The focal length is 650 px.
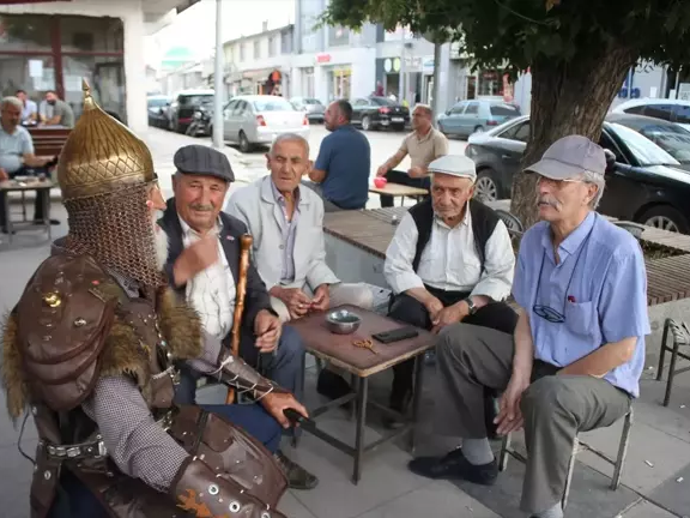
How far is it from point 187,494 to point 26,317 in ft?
1.79

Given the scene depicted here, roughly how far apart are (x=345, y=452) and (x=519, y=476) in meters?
0.82

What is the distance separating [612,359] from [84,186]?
202 cm

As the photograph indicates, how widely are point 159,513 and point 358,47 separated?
3683 centimetres

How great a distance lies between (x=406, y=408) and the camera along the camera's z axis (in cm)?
355

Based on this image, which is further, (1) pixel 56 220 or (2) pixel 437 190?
(1) pixel 56 220

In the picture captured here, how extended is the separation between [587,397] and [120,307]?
177 centimetres

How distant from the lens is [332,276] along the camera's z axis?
362 cm

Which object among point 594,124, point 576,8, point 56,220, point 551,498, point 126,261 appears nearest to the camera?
point 126,261

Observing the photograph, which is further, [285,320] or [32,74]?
[32,74]

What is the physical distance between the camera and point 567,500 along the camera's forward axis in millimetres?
2849

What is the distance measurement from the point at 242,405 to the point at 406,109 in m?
23.8

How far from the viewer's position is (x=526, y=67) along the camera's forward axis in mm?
4283

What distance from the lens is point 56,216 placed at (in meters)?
8.57

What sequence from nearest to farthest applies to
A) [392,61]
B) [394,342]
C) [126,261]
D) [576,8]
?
[126,261]
[394,342]
[576,8]
[392,61]

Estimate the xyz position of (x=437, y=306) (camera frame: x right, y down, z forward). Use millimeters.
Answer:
(478, 244, 3362)

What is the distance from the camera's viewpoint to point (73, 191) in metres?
1.66

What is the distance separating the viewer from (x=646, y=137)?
25.7ft

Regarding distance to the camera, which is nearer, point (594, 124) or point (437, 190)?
point (437, 190)

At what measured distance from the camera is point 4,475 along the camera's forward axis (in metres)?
2.90

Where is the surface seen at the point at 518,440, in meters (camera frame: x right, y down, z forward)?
(0.90, 0.94, 3.38)

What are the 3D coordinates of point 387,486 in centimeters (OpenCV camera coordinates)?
(19, 102, 294)

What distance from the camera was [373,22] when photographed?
17.7ft
